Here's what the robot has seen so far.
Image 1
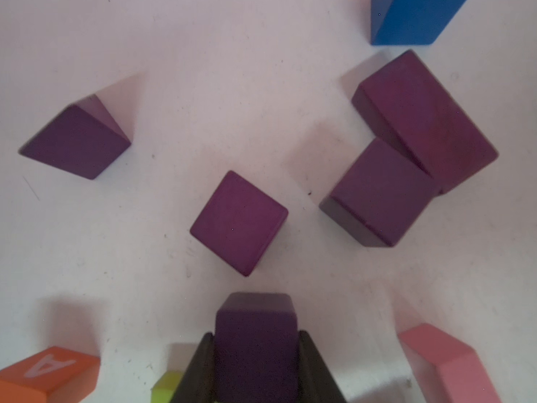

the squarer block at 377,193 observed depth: 9.7 centimetres
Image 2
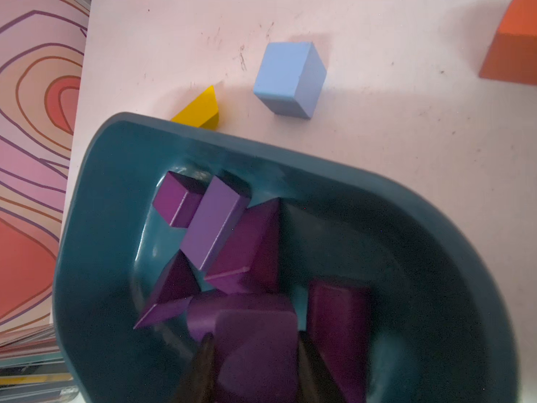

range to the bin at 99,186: 18.4 centimetres
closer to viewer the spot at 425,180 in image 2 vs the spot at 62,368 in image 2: the spot at 425,180 in image 2
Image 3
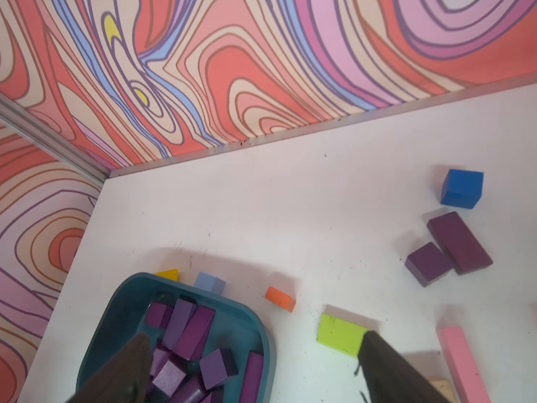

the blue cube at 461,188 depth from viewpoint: 28.6 centimetres
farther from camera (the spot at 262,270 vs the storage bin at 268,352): the spot at 262,270
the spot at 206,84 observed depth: 41.7 centimetres
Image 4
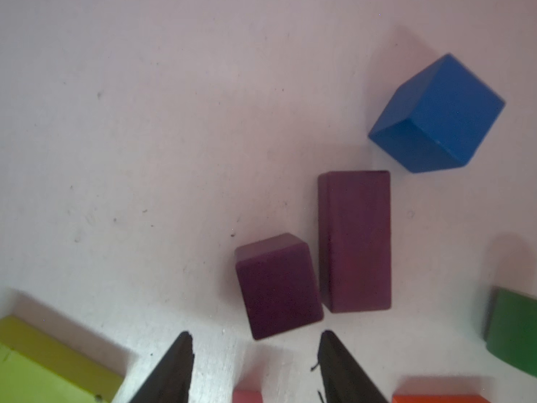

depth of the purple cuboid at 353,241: 11.1 centimetres
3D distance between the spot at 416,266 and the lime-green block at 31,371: 18.4 centimetres
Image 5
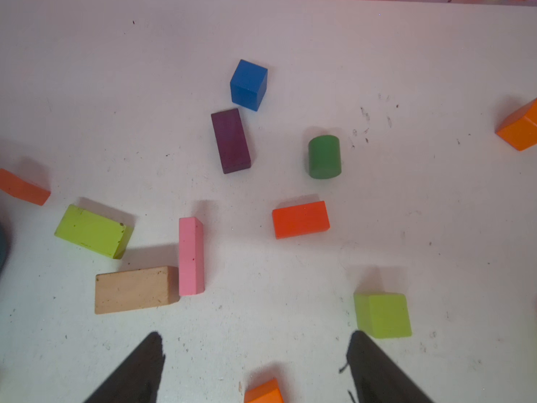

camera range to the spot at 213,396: 20.0 centimetres
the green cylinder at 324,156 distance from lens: 23.5 centimetres
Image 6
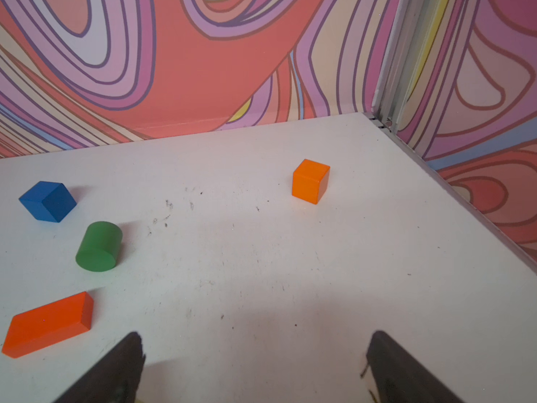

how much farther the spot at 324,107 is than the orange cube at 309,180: 19.1 centimetres
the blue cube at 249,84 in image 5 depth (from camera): 24.7 centimetres
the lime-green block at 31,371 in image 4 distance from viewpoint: 9.4 centimetres
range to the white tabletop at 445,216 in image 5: 25.4 centimetres
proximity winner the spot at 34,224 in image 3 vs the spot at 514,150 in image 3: the spot at 514,150 in image 3
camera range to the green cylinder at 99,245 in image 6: 19.8 centimetres
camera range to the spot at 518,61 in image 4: 13.9 centimetres
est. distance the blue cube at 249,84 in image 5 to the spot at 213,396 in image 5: 26.9 centimetres
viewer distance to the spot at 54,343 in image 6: 16.8 centimetres
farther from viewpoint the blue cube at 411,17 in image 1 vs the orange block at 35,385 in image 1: the blue cube
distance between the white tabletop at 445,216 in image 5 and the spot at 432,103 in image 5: 12.1 centimetres
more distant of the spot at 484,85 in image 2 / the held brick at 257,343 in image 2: the spot at 484,85 in image 2
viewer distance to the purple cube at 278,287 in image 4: 9.4 centimetres
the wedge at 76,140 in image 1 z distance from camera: 11.1 centimetres
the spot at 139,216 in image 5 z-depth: 23.6 centimetres
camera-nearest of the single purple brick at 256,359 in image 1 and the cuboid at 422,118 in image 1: the single purple brick
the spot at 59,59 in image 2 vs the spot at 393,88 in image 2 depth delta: 24.2 centimetres
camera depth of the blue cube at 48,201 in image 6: 24.3 centimetres
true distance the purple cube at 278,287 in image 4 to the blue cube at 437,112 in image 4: 9.0 centimetres
